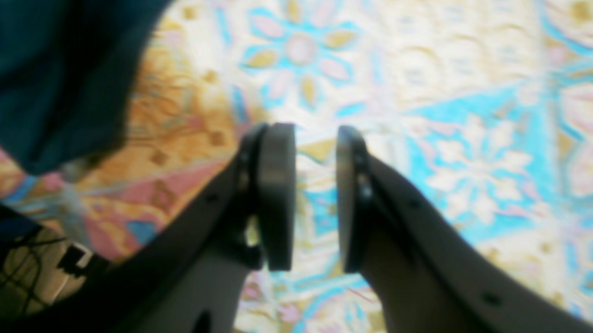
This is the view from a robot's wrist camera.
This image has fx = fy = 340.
<question>Depth check: which is nearer the camera, the t-shirt located at (3, 25) or the spot at pixel (503, 210)?</question>
<answer>The t-shirt located at (3, 25).</answer>
<question>is the spot at pixel (17, 270) further away than 220cm from cam</question>
<answer>No.</answer>
<question>Can you tell if the spot at pixel (376, 168) is closer to the camera than the spot at pixel (91, 10)?</question>
<answer>Yes.</answer>
<question>Depth estimate for the spot at pixel (289, 20), please. Roughly is fine.</question>
<answer>19cm.</answer>
